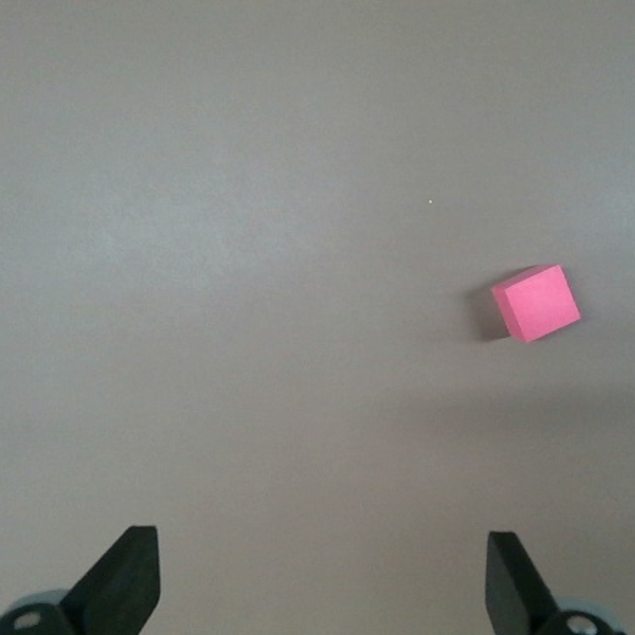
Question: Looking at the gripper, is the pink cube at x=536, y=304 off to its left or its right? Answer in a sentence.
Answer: Measured against the claw, the pink cube at x=536, y=304 lies right.

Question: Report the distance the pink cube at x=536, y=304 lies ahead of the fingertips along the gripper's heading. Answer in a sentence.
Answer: The gripper's remaining advance to be level with the pink cube at x=536, y=304 is 39.4 centimeters.

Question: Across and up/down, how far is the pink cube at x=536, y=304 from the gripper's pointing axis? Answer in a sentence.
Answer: In the gripper frame, pointing the fingers straight at the pink cube at x=536, y=304 calls for a shift of 18.5 centimeters right and 7.5 centimeters up.

